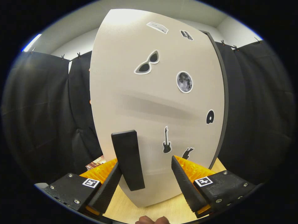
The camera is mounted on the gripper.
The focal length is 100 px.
A string stretched from the spot at [75, 84] to the spot at [80, 164] would measure eighty-eight centimetres.
Between the spot at [62, 131] and the spot at [75, 84], the lens is nearest to the spot at [62, 131].
From where the picture was taken, the spot at [76, 159] is about sixty-seven centimetres away.
